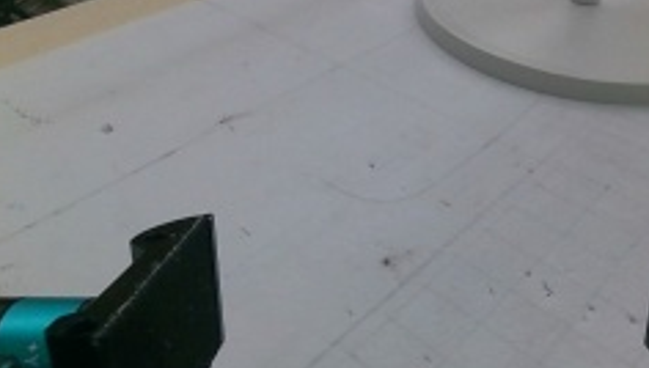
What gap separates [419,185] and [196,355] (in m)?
0.178

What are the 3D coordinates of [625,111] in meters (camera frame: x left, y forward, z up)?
(-0.157, 0.301, 0.038)

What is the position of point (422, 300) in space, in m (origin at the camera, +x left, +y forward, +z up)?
(-0.035, 0.209, -0.042)

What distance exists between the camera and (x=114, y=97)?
321 mm

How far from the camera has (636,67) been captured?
312 millimetres

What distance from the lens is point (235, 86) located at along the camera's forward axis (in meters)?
0.327

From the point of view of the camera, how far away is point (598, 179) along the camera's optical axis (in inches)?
10.17

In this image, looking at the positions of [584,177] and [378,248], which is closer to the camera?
[378,248]

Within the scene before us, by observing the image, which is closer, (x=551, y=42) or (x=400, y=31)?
(x=551, y=42)

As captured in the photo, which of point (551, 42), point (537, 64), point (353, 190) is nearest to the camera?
point (353, 190)

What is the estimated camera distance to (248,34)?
37.4 cm

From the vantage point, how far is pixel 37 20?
0.419 metres

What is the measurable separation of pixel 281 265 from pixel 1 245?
10.8 cm

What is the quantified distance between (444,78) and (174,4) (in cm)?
19.9

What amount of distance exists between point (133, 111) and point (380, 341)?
18.3 cm

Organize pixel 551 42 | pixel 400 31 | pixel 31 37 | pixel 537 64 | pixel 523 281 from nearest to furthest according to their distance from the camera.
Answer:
1. pixel 523 281
2. pixel 537 64
3. pixel 551 42
4. pixel 400 31
5. pixel 31 37

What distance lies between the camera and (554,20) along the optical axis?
0.358m

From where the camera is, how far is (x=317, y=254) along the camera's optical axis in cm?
22.9

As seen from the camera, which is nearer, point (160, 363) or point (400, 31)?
point (160, 363)

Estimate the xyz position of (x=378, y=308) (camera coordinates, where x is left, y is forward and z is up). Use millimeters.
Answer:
(-19, 207, -44)

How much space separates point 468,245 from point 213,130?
0.450 ft

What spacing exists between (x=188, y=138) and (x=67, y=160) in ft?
0.175

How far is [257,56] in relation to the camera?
35.2 cm
